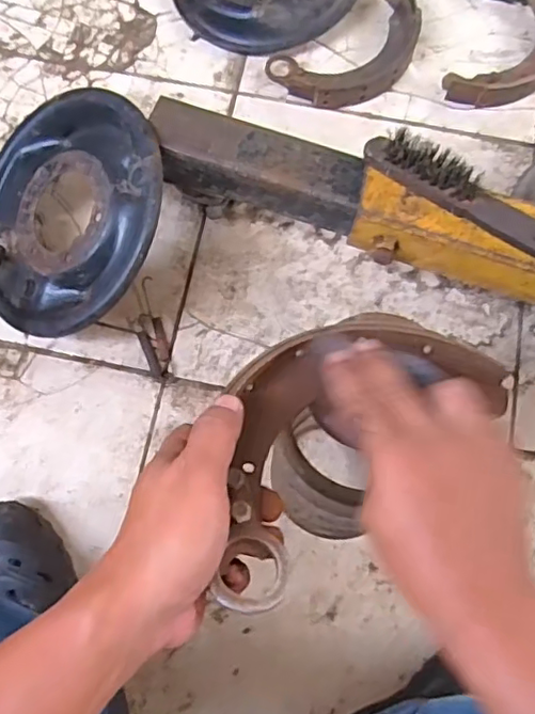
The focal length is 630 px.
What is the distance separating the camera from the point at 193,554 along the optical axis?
0.29 meters

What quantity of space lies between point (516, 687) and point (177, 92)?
784mm

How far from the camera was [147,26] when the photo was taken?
86.1cm

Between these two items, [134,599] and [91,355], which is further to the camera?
[91,355]

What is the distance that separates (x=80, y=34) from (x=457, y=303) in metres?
0.63

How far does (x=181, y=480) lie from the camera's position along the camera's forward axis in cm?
30.2

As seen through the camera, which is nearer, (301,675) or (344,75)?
(301,675)

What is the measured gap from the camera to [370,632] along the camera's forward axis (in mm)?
676

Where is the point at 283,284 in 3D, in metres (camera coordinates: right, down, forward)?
(0.019, -0.089, 0.769)

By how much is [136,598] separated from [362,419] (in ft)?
0.47

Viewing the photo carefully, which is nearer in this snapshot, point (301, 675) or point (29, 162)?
point (301, 675)

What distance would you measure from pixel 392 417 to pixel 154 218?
366 millimetres

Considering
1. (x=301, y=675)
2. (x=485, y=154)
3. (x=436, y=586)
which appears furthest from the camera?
(x=485, y=154)

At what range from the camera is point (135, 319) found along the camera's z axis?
747 millimetres

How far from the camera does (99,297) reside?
2.123 feet

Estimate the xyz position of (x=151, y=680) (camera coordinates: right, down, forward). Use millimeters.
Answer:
(-118, 327, 650)

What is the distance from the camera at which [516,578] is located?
11.51 inches

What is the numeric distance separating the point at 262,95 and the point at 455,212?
0.36 m

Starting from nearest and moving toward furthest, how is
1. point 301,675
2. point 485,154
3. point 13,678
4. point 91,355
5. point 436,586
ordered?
point 13,678, point 436,586, point 301,675, point 91,355, point 485,154

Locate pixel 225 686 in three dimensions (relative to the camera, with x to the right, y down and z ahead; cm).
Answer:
(-4.3, 33.2, 65.1)

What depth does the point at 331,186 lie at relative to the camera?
2.052 feet

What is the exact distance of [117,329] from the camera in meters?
0.74

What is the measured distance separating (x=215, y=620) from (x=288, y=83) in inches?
25.96
